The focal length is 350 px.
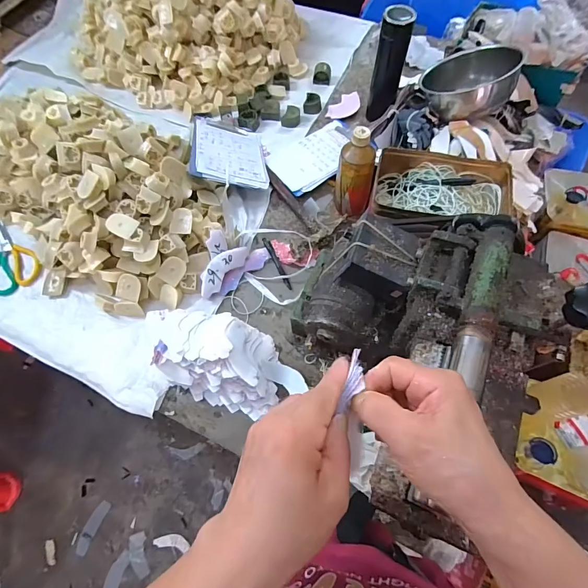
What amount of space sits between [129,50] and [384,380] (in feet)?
3.40

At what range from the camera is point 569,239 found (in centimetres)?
108.5

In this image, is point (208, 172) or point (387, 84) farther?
point (387, 84)

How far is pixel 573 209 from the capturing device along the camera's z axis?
1.14 metres

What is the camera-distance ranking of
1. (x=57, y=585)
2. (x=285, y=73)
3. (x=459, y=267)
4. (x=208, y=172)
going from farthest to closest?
1. (x=57, y=585)
2. (x=285, y=73)
3. (x=208, y=172)
4. (x=459, y=267)

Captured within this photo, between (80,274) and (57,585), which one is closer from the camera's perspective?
(80,274)

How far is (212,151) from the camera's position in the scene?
29.27 inches

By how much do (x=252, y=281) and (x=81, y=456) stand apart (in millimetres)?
1017

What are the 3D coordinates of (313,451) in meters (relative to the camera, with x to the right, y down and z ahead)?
(0.011, 0.094, 0.209)

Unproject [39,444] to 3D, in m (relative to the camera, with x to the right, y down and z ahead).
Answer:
(-0.894, 0.527, 1.227)

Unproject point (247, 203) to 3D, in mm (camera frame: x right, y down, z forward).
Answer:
(-100, -195, 756)

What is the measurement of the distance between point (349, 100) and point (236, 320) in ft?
2.13

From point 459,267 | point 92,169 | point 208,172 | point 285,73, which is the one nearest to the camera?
point 459,267

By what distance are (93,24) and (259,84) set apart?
49.5 centimetres

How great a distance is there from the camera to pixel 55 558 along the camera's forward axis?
1.07 meters

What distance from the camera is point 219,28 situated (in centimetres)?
83.9

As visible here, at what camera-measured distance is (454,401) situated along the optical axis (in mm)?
218

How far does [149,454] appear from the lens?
1.19 meters

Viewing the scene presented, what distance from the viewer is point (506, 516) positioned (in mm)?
193

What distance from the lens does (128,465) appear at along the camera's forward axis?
117.9 centimetres

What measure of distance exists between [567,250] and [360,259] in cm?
101.1

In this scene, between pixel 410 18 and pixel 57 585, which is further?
pixel 57 585

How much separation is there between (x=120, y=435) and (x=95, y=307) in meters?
0.75
